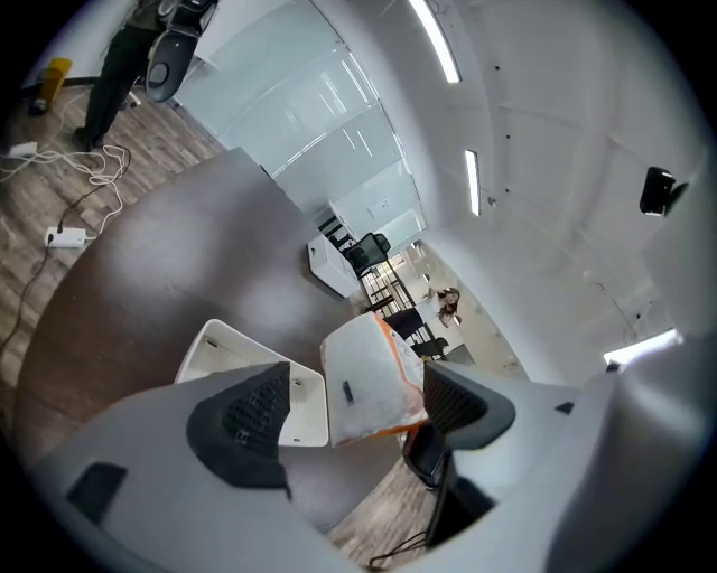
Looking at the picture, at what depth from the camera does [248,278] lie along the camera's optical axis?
325 mm

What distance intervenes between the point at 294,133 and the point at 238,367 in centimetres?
302.0

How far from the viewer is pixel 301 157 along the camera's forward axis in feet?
7.325

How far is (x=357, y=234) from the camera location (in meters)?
3.610

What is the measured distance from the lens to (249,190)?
49.8 centimetres

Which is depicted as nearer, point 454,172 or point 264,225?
point 264,225

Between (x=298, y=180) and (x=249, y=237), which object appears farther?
(x=298, y=180)

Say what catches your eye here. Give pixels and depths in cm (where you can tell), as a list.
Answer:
- packet (366,381)
- container (242,356): 20.8 cm

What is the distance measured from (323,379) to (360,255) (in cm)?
233.1

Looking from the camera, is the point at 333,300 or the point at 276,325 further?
the point at 333,300

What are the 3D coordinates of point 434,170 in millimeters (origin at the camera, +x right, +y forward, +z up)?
(1550, 2922, 2303)

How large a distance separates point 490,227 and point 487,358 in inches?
147.53

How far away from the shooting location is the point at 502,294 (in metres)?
2.767

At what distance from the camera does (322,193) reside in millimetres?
2762

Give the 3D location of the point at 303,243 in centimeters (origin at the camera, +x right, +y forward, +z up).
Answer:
(-23.8, 70.0, 17.1)

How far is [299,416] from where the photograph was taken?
0.738 feet

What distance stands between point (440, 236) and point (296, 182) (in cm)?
347.8

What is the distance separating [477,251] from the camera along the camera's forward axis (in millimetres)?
3363
